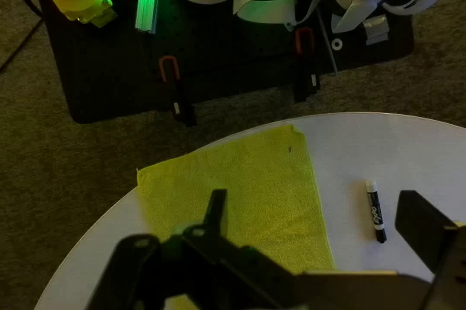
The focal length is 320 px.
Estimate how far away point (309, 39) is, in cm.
50.3
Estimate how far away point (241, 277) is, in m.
0.085
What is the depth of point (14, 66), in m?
1.267
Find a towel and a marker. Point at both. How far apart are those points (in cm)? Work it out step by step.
Towel: pixel (259, 166), depth ≈ 58.0 cm
Marker: pixel (370, 183), depth ≈ 58.8 cm
Difference in the image plane ≈ 20.9 cm
Depth difference = 58.8 − 58.0 = 0.8 cm
Distance = √(difference in the image plane² + depth difference²) = √(20.9² + 0.8²) = 20.9 cm
